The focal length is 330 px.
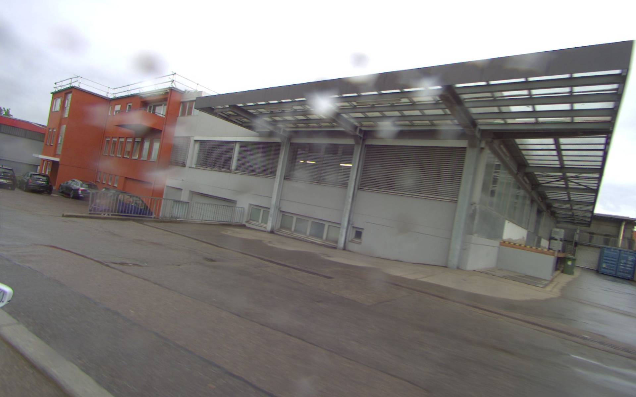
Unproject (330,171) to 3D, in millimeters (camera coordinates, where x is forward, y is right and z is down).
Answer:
(29083, 944, -3092)

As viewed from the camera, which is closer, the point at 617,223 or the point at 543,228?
the point at 543,228

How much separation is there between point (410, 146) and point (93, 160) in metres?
32.3

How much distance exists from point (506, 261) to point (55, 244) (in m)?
15.6

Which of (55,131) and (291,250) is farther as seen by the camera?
(55,131)

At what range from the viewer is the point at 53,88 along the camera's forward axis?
34.9 metres

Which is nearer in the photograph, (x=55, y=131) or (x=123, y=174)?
(x=123, y=174)

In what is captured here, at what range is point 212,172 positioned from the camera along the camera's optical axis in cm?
2105

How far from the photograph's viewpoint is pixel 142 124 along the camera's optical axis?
23223 millimetres

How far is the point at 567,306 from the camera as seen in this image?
25.7 ft

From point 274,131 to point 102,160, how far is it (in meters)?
24.8

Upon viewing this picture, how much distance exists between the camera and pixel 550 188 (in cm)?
1887

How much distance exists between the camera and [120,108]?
1204 inches

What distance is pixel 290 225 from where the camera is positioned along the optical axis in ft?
53.8

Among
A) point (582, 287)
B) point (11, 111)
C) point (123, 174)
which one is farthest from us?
point (11, 111)

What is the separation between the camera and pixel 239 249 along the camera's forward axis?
9934 mm

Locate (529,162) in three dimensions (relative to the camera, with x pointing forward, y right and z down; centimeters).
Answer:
(1513, 974, -201)

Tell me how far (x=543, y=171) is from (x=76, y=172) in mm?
37113

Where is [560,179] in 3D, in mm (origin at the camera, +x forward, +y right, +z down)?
(17275, 12740, -1420)

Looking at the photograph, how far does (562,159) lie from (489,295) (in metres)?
8.69

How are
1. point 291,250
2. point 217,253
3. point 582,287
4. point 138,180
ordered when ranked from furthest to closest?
point 138,180 > point 582,287 > point 291,250 > point 217,253

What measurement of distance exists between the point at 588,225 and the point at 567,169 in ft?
97.6

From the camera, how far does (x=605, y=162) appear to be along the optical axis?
12.5 meters
